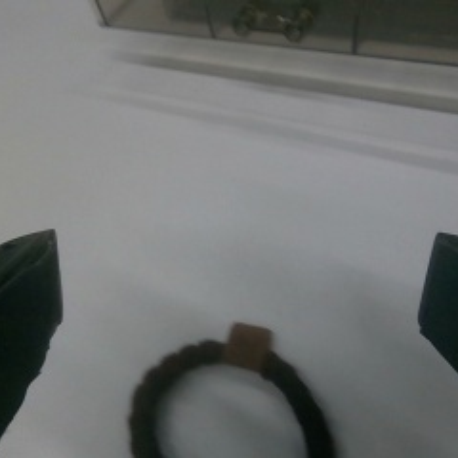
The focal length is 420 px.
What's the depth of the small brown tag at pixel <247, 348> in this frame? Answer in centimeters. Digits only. 14.7
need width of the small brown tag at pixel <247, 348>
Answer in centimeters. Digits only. 1.4
